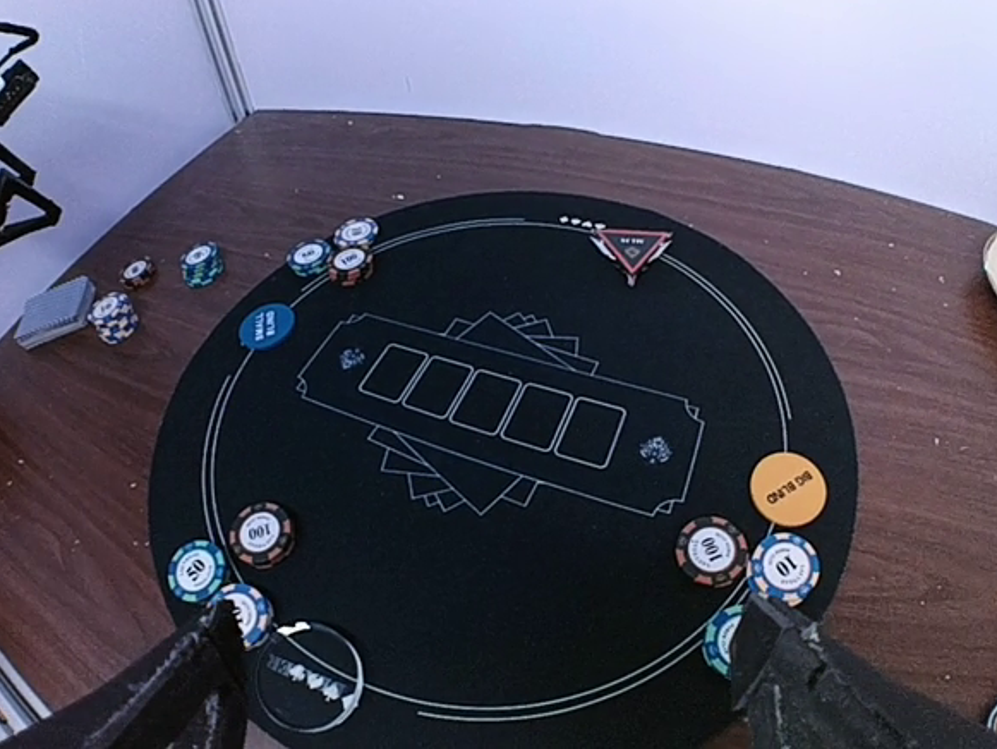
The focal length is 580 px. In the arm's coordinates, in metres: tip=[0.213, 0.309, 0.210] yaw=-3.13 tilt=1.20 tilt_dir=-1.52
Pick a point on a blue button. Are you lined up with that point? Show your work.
Blue button: pixel (265, 328)
Going straight down, the gripper lands at: (543, 737)
Offset right in the image ≈ -0.200 m
Offset up in the image ≈ 0.289 m
Image right, in the arm's axes = (cos(yaw), sin(yaw)) = (cos(-3.13), sin(-3.13)) = (-1.000, -0.012)
Image up, in the arm's axes = (-sin(yaw), cos(yaw)) = (0.012, -1.000)
Move = offset right * image right + offset up * image up = -0.200 * (-1.000, -0.012) + 0.289 * (0.012, -1.000) = (0.203, -0.287) m
New position = tip + move = (0.213, 0.309) + (0.203, -0.287) = (0.416, 0.022) m
Distance to move = sqrt(0.203^2 + (-0.287)^2) = 0.352 m
Lined up (within 0.02 m)? 0.352 >= 0.02, so no
